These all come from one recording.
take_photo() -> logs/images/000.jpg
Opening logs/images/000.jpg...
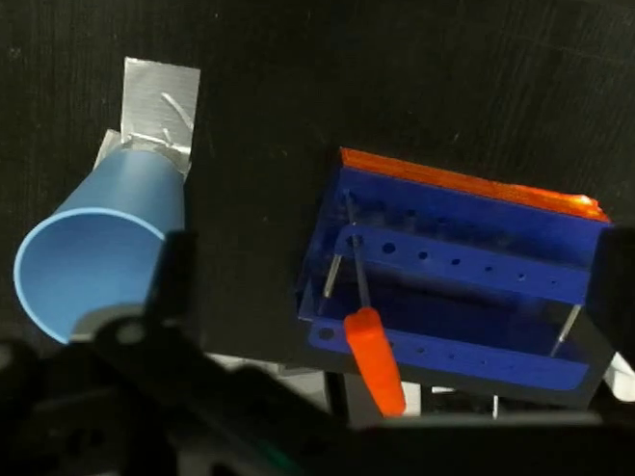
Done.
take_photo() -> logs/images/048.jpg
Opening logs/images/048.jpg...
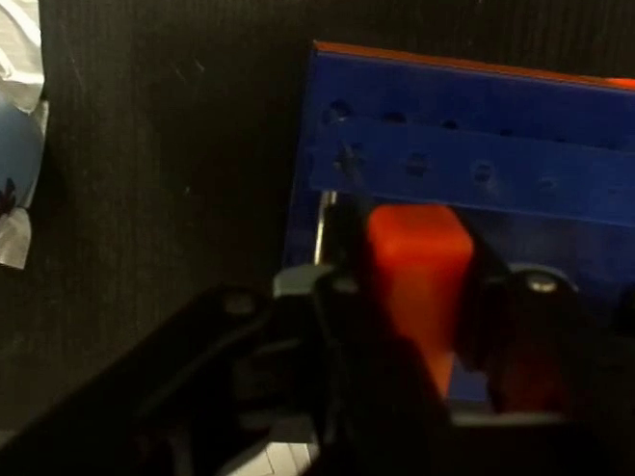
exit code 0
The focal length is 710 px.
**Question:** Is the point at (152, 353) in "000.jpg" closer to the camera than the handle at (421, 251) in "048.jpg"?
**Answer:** yes

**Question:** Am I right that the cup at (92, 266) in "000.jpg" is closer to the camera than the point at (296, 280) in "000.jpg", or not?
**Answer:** yes

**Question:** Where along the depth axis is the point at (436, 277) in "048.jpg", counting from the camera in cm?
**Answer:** roughly 14.2 centimetres

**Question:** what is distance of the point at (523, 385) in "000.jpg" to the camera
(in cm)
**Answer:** roughly 60.8 centimetres

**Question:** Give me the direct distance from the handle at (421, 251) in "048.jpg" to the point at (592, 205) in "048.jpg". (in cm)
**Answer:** roughly 5.0 centimetres

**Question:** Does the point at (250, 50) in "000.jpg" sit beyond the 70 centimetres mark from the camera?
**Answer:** no

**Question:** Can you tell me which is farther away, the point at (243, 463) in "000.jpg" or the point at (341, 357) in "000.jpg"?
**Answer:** the point at (341, 357) in "000.jpg"

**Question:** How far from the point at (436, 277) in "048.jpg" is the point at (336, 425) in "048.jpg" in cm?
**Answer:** roughly 5.2 centimetres

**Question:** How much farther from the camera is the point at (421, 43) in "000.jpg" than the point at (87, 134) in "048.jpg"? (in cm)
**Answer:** 14.5 centimetres

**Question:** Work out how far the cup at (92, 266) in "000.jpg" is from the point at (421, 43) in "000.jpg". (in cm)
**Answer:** roughly 26.0 centimetres

